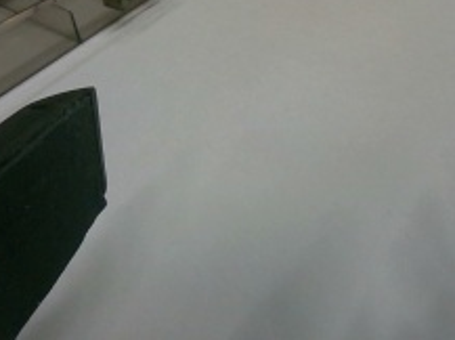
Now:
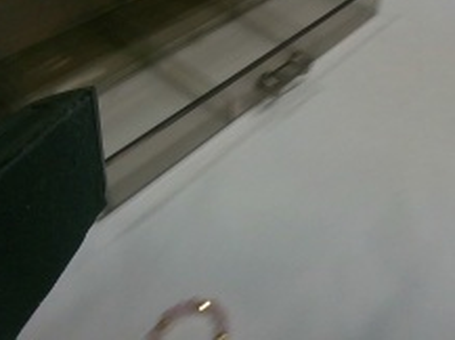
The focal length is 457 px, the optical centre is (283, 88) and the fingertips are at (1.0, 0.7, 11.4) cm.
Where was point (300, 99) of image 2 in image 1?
[158, 14]
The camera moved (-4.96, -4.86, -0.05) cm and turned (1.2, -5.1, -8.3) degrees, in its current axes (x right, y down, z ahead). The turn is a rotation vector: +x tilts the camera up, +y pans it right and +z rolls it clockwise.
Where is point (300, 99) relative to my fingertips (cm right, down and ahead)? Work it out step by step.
Match in image 1: (158, 14)
Lens distortion: small
Without the rotation = (158, 14) rotated by (-1.2, 5.1, 8.3) degrees = (212, 11)
Disparity in x = 212 − 300 = -88 px
Pixels from centre = 212 − 283 = -71 px
Depth = (focal length × move right − pixels from centre × move ahead) ÷ disparity = (457 × (-4.96) − (-71) × (-0.05)) ÷ (-88) = (-2266.72 − 3.55) ÷ (-88) = -2270.27 ÷ (-88) = 25.8 cm
Right of the camera = (x − centre x) × depth ÷ focal length = (300 − 283) × 25.8 ÷ 457 = 1.0 cm
Down from the camera = (y − centre y) × depth ÷ focal length = (99 − 88) × 25.8 ÷ 457 = 0.6 cm
From the fingertips = (right, down, depth) − fingertips = (1.0, 0.6, 25.8) − (1.0, 0.7, 11.4) = (0.0, -0.1, 14.4) cm
Would closing now pinch that exact spot? no
